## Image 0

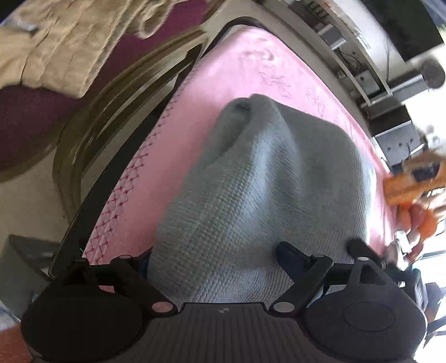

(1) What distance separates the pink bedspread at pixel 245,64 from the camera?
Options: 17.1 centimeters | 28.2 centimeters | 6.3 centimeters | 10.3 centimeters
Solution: 28.2 centimeters
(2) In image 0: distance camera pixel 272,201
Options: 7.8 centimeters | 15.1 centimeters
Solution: 15.1 centimeters
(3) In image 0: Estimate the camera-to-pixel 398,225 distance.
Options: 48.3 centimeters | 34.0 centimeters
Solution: 48.3 centimeters
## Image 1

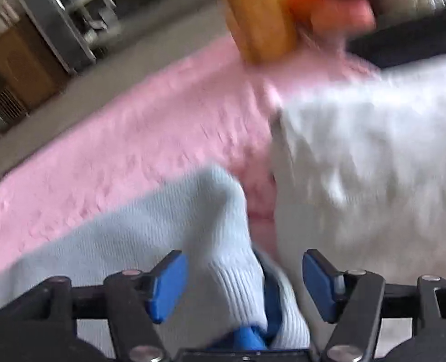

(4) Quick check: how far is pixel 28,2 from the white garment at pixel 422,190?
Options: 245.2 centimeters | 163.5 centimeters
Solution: 245.2 centimeters
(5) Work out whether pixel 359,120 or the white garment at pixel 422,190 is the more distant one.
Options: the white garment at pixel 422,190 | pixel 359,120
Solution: pixel 359,120
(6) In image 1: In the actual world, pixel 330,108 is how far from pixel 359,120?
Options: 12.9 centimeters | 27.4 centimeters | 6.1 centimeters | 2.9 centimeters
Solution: 2.9 centimeters
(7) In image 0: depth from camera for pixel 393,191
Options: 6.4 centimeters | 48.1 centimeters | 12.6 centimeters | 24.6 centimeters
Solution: 48.1 centimeters
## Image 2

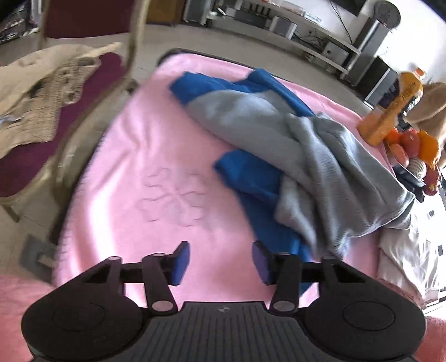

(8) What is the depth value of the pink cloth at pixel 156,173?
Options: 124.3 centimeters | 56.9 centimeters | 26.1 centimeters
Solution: 26.1 centimeters
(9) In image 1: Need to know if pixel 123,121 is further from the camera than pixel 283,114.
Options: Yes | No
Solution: Yes
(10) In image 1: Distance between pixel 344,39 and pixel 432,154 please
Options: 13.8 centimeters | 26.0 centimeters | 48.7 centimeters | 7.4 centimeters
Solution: 26.0 centimeters
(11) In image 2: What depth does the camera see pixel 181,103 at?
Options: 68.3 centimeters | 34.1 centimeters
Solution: 34.1 centimeters
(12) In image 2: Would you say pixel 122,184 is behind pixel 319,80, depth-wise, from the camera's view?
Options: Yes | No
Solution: No
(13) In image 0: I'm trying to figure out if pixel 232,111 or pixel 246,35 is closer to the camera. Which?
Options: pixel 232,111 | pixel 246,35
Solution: pixel 232,111
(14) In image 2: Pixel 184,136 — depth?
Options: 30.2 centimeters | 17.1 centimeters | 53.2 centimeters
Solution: 30.2 centimeters
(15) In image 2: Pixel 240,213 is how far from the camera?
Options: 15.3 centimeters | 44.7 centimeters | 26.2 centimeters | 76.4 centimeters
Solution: 26.2 centimeters
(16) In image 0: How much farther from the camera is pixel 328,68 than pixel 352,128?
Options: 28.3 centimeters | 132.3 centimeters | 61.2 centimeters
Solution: 132.3 centimeters
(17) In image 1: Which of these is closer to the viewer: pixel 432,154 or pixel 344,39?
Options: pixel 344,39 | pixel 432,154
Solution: pixel 432,154
